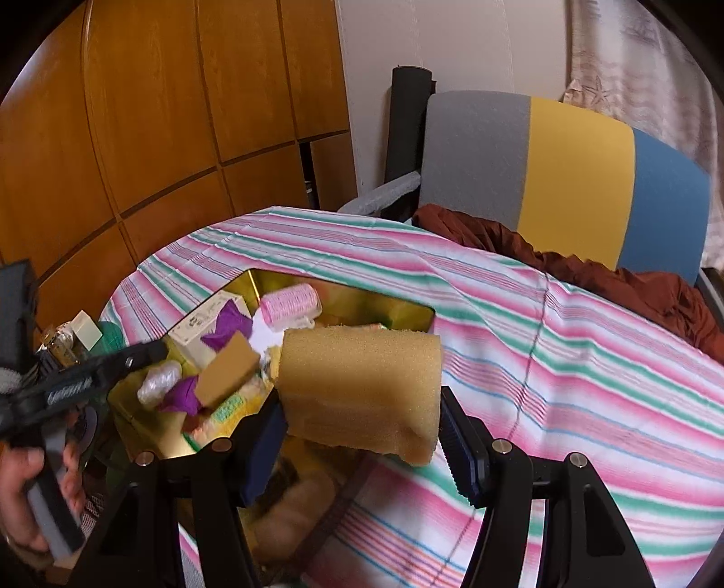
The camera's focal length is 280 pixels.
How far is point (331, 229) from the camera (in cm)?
54.0
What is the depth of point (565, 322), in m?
0.293
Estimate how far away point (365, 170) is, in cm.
131.9
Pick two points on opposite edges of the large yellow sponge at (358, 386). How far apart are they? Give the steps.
Real size ≈ 5.0 cm
Edge pixels: (354, 447), (362, 329)
Apparent size = √((362 - 354)² + (447 - 329)²) = 118 px
